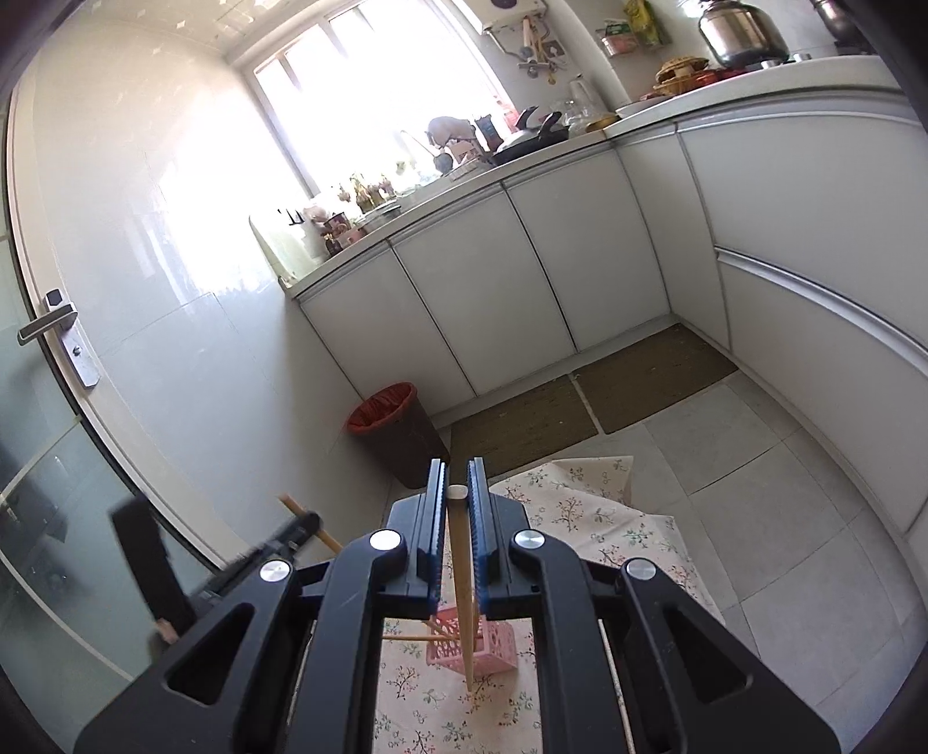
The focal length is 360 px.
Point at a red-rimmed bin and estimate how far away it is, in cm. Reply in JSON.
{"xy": [391, 422], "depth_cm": 104.9}
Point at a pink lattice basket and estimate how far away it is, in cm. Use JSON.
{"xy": [494, 650], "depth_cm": 31.5}
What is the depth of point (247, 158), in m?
1.08
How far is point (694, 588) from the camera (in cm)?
31.0
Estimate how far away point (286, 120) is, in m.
1.33
